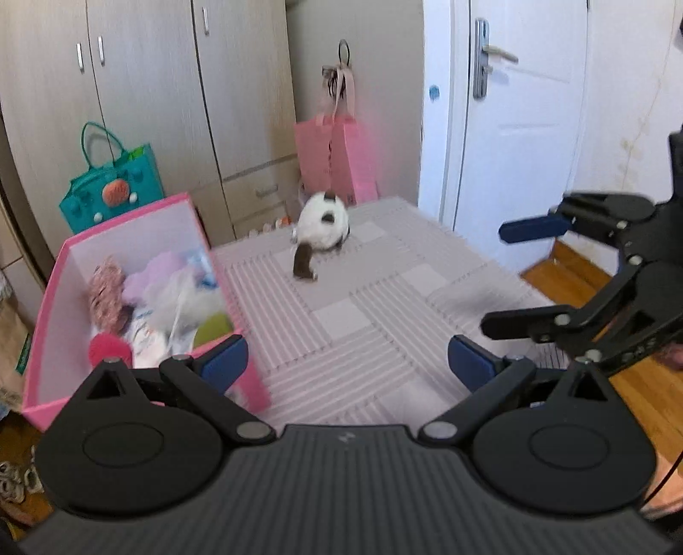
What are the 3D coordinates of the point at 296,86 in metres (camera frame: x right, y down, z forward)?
(-0.188, -0.689, 1.099)

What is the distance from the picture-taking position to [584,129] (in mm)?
1025

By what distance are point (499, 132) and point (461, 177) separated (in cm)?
19.9

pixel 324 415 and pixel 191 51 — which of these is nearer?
pixel 324 415

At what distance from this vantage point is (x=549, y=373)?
0.277 feet

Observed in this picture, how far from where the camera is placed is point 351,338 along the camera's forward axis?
0.335 metres

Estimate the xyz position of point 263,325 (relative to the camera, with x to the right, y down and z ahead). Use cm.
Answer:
(-9.3, 7.2, 35.2)

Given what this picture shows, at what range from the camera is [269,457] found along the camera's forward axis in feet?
0.158

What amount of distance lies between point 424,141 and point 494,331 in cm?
63.9

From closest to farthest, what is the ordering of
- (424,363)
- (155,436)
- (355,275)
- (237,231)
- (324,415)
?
(155,436) → (324,415) → (424,363) → (355,275) → (237,231)

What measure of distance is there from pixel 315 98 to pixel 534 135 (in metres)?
0.776

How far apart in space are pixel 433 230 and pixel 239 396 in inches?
15.34

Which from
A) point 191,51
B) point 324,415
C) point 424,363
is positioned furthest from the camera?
point 191,51

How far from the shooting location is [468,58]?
0.617 m

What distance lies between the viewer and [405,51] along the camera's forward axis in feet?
2.007

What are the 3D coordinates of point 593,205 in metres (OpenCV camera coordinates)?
(0.181, -0.042, 0.177)

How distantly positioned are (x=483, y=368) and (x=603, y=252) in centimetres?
160.6

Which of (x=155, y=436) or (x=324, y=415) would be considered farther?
(x=324, y=415)

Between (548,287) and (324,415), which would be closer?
(324,415)

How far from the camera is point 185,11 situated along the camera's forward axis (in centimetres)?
67.8

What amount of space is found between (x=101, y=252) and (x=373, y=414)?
41.0 cm

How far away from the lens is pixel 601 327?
11.3 centimetres

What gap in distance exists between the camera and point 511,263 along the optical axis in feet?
4.112
